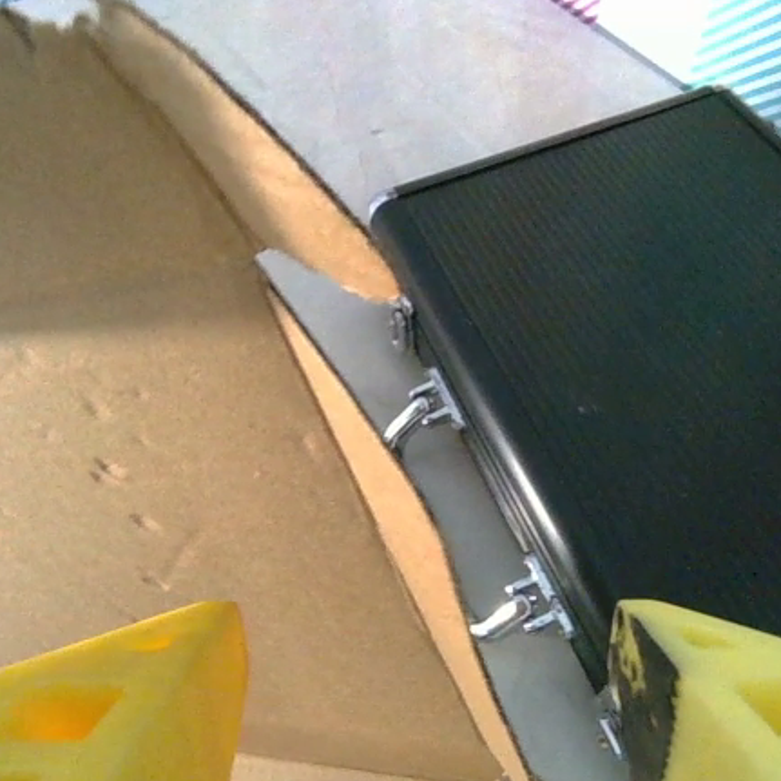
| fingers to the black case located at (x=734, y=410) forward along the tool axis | 16.2 centimeters. |
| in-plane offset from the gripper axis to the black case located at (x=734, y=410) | Right by 11.5 centimeters and down by 5.6 centimeters. |
